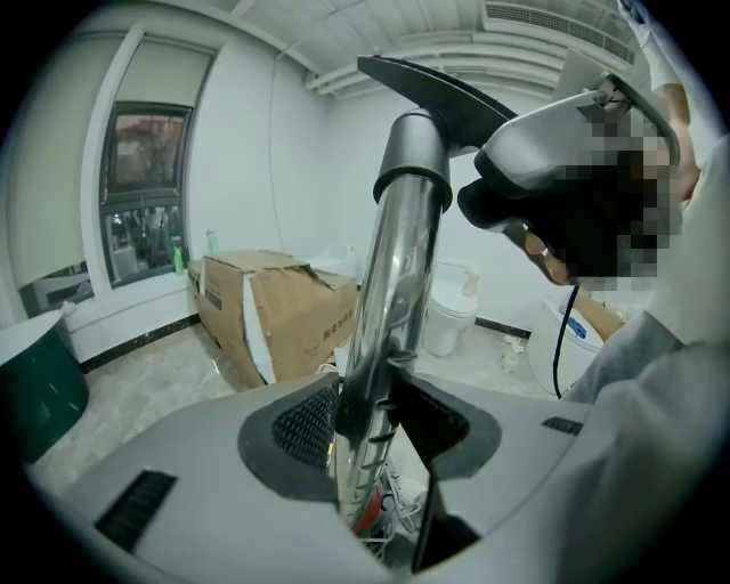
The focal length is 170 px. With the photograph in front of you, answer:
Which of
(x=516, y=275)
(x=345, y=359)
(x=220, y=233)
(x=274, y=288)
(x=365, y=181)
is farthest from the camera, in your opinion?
(x=365, y=181)

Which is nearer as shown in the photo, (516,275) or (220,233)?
(220,233)

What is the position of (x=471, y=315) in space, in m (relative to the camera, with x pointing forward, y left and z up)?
(0.950, -0.634, -0.162)

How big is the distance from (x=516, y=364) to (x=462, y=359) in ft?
1.663

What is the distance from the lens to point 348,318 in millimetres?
1174

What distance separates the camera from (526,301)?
4.329 ft

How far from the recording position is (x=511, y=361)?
111.4 cm

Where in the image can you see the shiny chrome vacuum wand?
(392,298)

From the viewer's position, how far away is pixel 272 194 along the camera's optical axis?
1467 millimetres

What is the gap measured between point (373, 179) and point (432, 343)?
1694mm

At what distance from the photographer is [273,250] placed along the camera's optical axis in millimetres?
1653

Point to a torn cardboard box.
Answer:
[268, 307]

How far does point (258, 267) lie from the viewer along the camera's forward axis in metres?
0.545

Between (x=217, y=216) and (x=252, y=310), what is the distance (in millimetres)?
1194

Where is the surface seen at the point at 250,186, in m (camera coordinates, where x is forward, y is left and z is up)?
(1.249, 1.064, 0.934)

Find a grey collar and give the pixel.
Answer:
(410,159)

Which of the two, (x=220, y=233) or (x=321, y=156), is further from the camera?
(x=321, y=156)

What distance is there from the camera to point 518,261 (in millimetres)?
1284

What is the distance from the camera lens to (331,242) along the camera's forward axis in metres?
2.067

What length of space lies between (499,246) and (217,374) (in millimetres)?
2347
